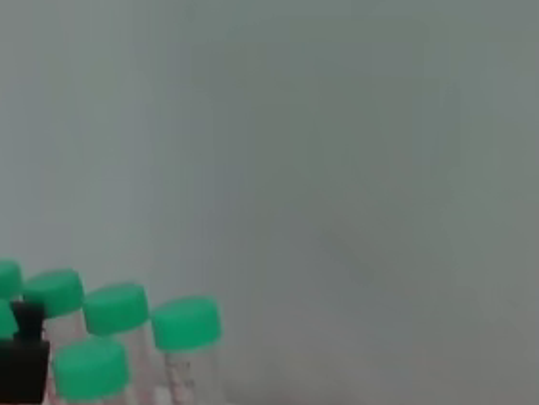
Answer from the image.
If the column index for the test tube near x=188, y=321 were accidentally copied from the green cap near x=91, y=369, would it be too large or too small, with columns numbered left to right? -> too small
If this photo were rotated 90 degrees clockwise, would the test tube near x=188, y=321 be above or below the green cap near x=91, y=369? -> below
